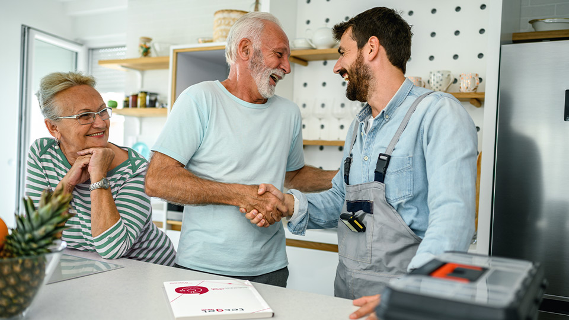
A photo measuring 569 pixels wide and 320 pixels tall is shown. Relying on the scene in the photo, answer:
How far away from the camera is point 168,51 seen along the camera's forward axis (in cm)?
421

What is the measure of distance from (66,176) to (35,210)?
85 centimetres

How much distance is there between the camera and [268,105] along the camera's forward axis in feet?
6.11

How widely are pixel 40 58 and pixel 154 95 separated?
2.20m

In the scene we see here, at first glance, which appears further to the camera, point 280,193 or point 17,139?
point 17,139

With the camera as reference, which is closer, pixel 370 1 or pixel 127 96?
pixel 370 1

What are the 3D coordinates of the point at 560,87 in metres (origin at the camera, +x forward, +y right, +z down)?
(2.21, 1.32, -0.35)

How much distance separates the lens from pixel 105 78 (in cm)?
568

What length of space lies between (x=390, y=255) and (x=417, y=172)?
25 cm

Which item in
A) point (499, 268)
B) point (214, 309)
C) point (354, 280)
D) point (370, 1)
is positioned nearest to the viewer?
point (499, 268)

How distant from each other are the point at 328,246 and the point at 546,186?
3.99 feet

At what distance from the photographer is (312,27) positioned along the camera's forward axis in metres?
3.32

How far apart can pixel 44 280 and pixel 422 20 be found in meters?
2.72

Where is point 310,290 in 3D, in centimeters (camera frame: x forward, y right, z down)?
(281, 16, 80)

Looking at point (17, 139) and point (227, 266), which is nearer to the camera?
point (227, 266)

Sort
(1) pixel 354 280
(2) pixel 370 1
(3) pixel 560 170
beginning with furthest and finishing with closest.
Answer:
(2) pixel 370 1, (3) pixel 560 170, (1) pixel 354 280

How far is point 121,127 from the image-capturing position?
17.9 ft

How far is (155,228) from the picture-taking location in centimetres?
182

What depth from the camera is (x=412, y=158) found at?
134cm

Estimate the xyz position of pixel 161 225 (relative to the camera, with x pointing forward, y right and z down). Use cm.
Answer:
(361, -97, 51)

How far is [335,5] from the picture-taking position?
325cm

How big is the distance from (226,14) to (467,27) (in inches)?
64.0

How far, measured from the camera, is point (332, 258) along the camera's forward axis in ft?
8.98
